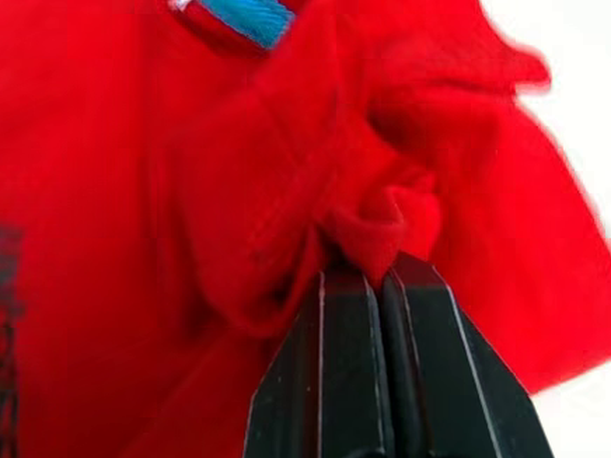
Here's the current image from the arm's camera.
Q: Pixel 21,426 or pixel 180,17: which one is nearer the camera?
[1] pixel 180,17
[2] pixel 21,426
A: 2
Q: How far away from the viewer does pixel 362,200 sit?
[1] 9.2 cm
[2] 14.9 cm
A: 1
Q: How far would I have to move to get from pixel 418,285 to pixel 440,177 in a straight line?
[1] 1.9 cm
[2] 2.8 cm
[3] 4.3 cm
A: 3
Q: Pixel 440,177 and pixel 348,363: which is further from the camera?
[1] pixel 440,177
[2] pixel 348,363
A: 1
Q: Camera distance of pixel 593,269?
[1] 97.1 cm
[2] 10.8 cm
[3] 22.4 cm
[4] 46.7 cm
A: 2
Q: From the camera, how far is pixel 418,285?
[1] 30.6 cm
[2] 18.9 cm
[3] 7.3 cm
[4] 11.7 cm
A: 3
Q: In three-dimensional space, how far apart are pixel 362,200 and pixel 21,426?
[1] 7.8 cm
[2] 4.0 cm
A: 1
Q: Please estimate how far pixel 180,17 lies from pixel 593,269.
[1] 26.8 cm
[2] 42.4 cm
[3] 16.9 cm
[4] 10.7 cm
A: 4
